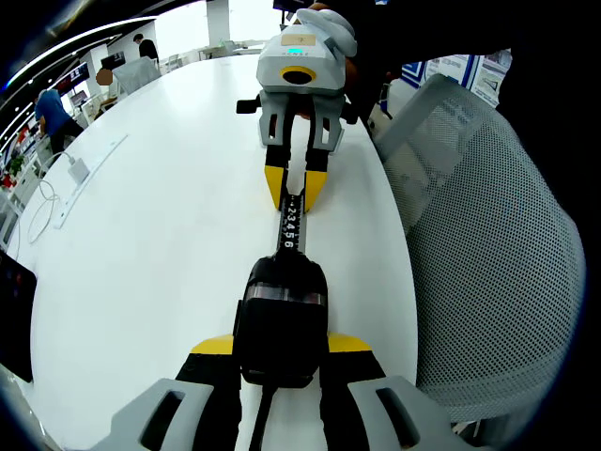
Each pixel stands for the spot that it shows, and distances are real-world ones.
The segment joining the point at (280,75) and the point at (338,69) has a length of 1.9 inches.
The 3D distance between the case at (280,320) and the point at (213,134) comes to 13.7 inches.
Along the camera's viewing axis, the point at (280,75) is 5.0 inches out.
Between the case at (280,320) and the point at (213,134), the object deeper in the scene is the point at (213,134).
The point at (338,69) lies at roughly 4.3 inches from the camera.
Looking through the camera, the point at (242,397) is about 4.9 inches away.
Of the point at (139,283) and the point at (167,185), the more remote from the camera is the point at (167,185).
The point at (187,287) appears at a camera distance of 6.7 inches.
